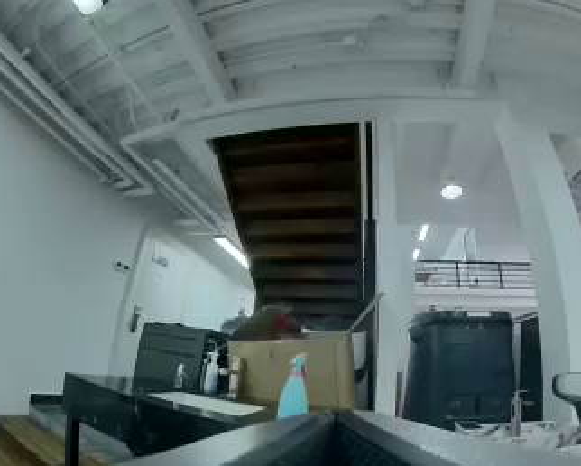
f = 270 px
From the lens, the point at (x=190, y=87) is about 2.05 m away.
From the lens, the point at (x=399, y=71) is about 1.74 m away.
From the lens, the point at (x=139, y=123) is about 2.26 m away.
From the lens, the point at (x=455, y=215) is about 2.76 m away.
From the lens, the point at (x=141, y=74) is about 1.94 m away.
